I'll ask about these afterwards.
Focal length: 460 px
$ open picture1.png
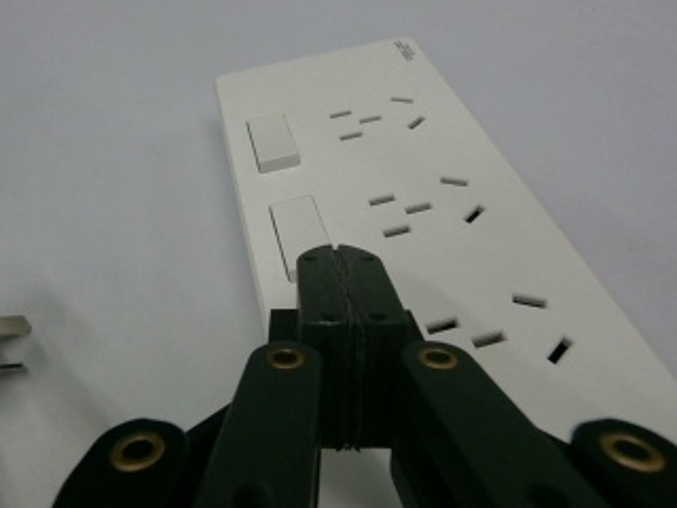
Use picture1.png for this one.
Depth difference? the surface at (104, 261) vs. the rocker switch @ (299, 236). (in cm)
2.7
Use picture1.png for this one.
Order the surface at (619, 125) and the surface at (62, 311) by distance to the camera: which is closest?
surface at (62, 311)
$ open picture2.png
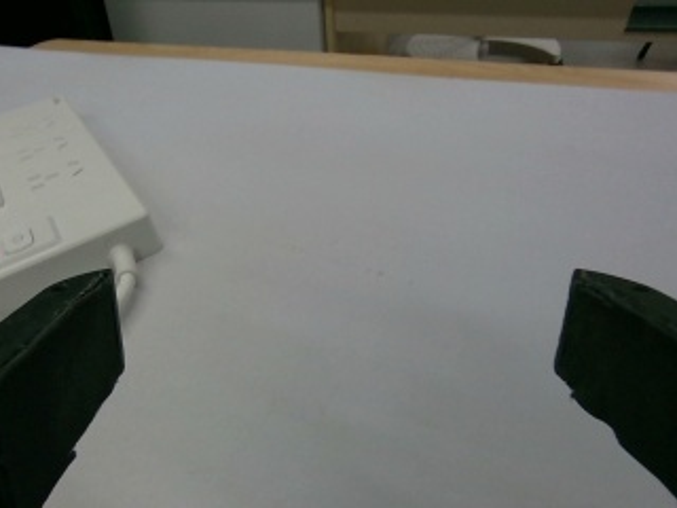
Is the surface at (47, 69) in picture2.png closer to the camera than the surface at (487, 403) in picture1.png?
Nope.
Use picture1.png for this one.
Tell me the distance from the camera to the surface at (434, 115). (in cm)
16.2
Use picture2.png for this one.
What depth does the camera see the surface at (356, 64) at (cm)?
47.7
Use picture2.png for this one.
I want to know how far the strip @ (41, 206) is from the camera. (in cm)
23.1
